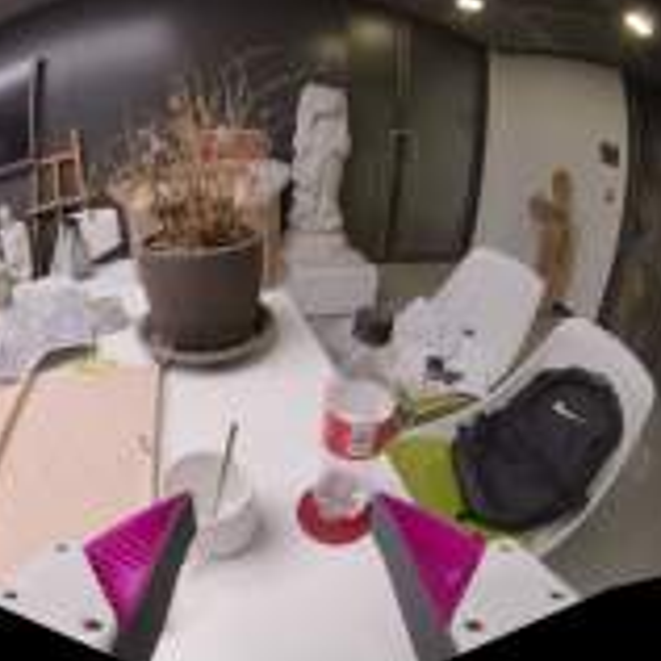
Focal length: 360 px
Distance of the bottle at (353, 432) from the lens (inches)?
That's 11.7 in.
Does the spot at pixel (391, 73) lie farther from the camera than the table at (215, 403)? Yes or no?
yes
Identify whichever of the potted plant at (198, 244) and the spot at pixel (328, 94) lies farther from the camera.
The spot at pixel (328, 94) sits farther back.
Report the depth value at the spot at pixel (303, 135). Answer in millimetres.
2093 mm.
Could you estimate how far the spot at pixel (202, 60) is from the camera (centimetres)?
Its depth is about 180.6 cm.
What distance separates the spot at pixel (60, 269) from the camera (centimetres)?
Close to 156.4 cm.
